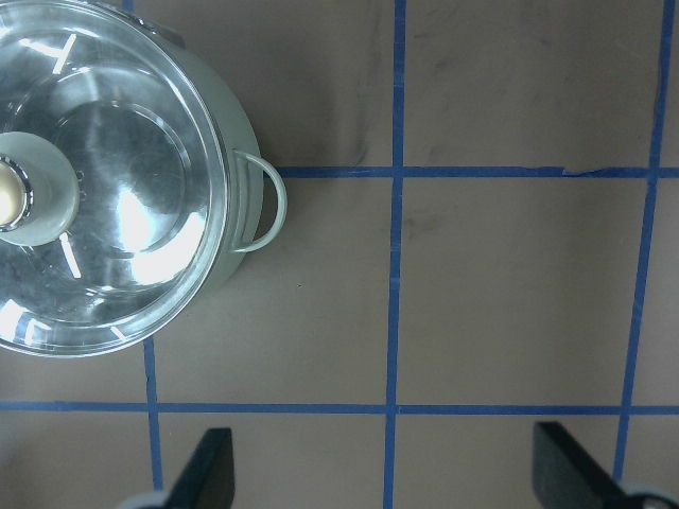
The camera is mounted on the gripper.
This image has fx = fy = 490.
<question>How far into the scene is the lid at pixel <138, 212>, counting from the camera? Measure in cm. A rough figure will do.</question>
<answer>42 cm</answer>
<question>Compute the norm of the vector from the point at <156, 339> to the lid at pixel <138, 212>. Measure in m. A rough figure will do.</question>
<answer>0.14 m</answer>
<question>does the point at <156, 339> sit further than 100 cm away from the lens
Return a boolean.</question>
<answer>false</answer>
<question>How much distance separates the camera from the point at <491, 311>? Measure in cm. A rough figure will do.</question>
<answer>48 cm</answer>
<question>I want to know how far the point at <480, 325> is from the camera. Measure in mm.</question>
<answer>485 mm</answer>
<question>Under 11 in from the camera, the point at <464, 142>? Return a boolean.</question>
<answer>false</answer>
